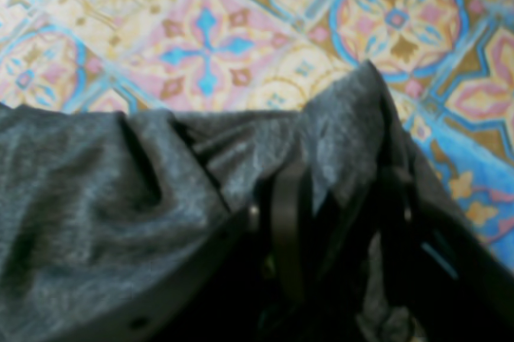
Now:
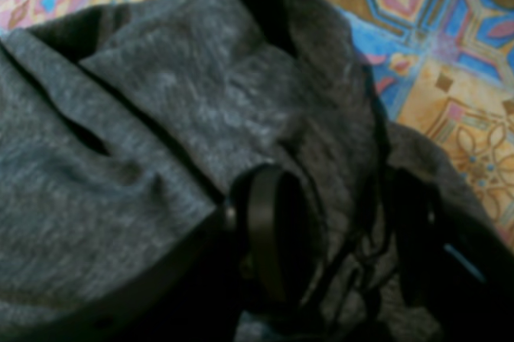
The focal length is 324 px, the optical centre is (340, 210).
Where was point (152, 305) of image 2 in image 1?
on the gripper
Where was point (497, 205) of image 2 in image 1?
out of view
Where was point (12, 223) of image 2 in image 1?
hidden
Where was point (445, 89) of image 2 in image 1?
out of view
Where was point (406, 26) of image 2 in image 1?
out of view
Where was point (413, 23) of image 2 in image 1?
out of view
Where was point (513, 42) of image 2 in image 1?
out of view
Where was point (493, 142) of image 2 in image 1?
out of view
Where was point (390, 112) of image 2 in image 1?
out of view
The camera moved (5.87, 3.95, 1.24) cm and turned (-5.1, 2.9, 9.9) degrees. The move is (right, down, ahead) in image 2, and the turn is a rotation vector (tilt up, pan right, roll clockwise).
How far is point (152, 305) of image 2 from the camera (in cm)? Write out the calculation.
Match in image 1: it moves with the camera, so can't triangulate
Depth by eye ≈ 6.0 cm
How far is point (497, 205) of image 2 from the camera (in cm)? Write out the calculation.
Match in image 1: out of view, so can't triangulate
Depth by eye ≈ 14.8 cm
